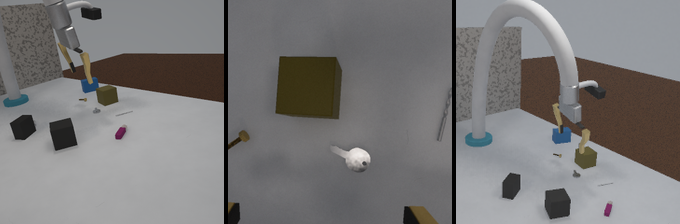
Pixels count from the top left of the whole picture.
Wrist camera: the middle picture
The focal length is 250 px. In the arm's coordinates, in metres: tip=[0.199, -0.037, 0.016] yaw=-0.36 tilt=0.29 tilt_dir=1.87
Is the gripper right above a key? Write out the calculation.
Key: pixel (354, 157)
Going straight down, the gripper lands at: (341, 177)
Offset right in the image ≈ 0.012 m
Offset up in the image ≈ 0.020 m
Image right, in the arm's axes = (cos(yaw), sin(yaw)) = (cos(-0.36), sin(-0.36)) = (0.936, -0.352)
Image up, in the arm's axes = (-sin(yaw), cos(yaw)) = (0.352, 0.936)
Move = offset right · image right + offset up · image up = 0.012 · (0.936, -0.352) + 0.020 · (0.352, 0.936) = (0.018, 0.014) m
Goal = tip + move = (0.199, -0.037) + (0.018, 0.014) = (0.217, -0.023) m
Length of the move = √(0.018² + 0.014²) = 0.023 m
Lined up (within 0.02 m)? 0.023 ≥ 0.02, so no
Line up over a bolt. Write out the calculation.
Bolt: pixel (242, 137)
Going straight down, the gripper lands at: (341, 177)
Offset right in the image ≈ -0.100 m
Offset up in the image ≈ 0.037 m
Image right, in the arm's axes = (cos(yaw), sin(yaw)) = (cos(-0.36), sin(-0.36)) = (0.936, -0.352)
Image up, in the arm's axes = (-sin(yaw), cos(yaw)) = (0.352, 0.936)
Move = offset right · image right + offset up · image up = -0.100 · (0.936, -0.352) + 0.037 · (0.352, 0.936) = (-0.081, 0.070) m
Goal = tip + move = (0.199, -0.037) + (-0.081, 0.070) = (0.118, 0.033) m
Length of the move = √((-0.081)² + 0.070²) = 0.107 m
Lined up before the move (within 0.02 m)? 0.107 ≥ 0.02, so no
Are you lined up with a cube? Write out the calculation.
Cube: pixel (309, 87)
Going straight down, the gripper lands at: (341, 177)
Offset right in the image ≈ -0.023 m
Offset up in the image ≈ 0.080 m
Image right, in the arm's axes = (cos(yaw), sin(yaw)) = (cos(-0.36), sin(-0.36)) = (0.936, -0.352)
Image up, in the arm's axes = (-sin(yaw), cos(yaw)) = (0.352, 0.936)
Move = offset right · image right + offset up · image up = -0.023 · (0.936, -0.352) + 0.080 · (0.352, 0.936) = (0.007, 0.083) m
Goal = tip + move = (0.199, -0.037) + (0.007, 0.083) = (0.206, 0.046) m
Length of the move = √(0.007² + 0.083²) = 0.083 m
Lined up (within 0.02 m)? 0.083 ≥ 0.02, so no
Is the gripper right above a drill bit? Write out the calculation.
Drill bit: pixel (445, 116)
Going straight down, the gripper lands at: (341, 177)
Offset right in the image ≈ 0.093 m
Offset up in the image ≈ 0.061 m
Image right, in the arm's axes = (cos(yaw), sin(yaw)) = (cos(-0.36), sin(-0.36)) = (0.936, -0.352)
Image up, in the arm's axes = (-sin(yaw), cos(yaw)) = (0.352, 0.936)
Move = offset right · image right + offset up · image up = 0.093 · (0.936, -0.352) + 0.061 · (0.352, 0.936) = (0.109, 0.024) m
Goal = tip + move = (0.199, -0.037) + (0.109, 0.024) = (0.308, -0.013) m
Length of the move = √(0.109² + 0.024²) = 0.112 m
Lined up (within 0.02 m)? 0.112 ≥ 0.02, so no
